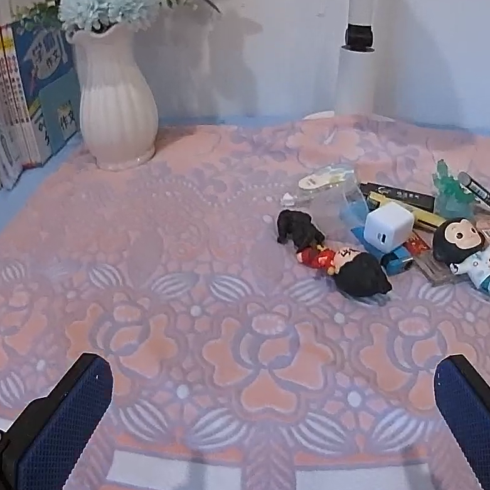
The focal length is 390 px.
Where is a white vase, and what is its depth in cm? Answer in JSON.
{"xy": [119, 120], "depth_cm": 37.4}
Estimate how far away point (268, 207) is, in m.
0.351
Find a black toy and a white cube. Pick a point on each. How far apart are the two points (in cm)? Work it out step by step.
Black toy: pixel (297, 227), depth ≈ 30.1 cm
White cube: pixel (391, 224), depth ≈ 27.1 cm
Difference across the image ≈ 6.7 cm
Depth difference = 30.1 - 27.1 = 3.0 cm
Total distance = √(difference across the image² + depth difference²) = √(6.7² + 3.0²) = 7.3 cm
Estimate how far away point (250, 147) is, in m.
0.433
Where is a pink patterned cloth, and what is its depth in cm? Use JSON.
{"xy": [273, 476], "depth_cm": 17.1}
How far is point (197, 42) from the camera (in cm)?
48.6
